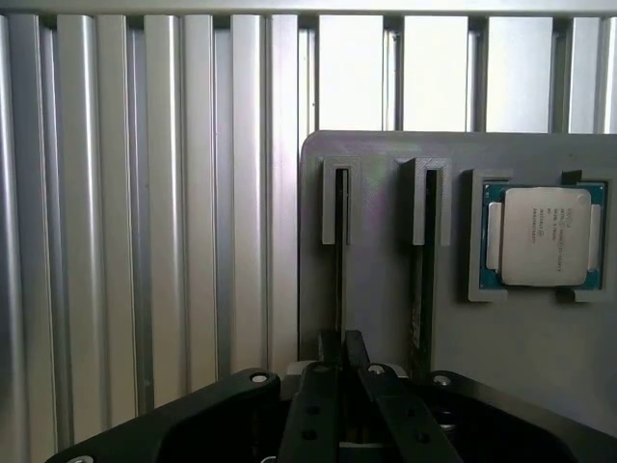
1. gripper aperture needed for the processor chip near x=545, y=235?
0.037m
